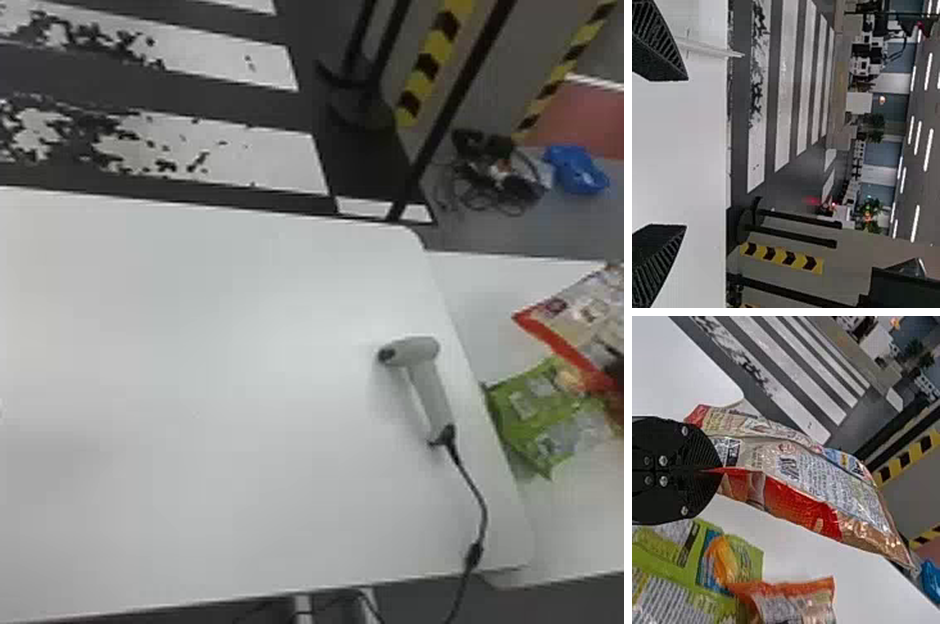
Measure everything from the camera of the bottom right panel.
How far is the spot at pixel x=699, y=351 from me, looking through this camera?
1.9 feet
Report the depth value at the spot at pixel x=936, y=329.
38.5 feet
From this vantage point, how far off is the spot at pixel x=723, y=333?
8.6 feet
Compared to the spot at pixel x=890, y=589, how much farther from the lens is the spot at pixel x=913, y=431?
2.3 feet
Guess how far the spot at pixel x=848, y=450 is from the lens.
9.2 feet
